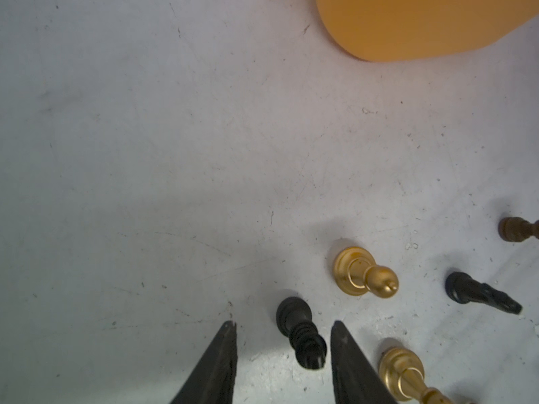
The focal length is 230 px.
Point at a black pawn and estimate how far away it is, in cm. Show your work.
Position in the image: (297, 327)
Edge pixels: (285, 299), (316, 369)
Span in pixels = √((316 − 285)² + (369 − 299)²) = 77 px
Real span ≈ 3.7 cm
Distance from the camera = focal length × real span / span in pixels = 230 × 3.7 / 77 = 11.1 cm
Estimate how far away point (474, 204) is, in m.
0.15
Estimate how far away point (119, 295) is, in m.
0.11
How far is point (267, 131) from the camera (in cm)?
13.1
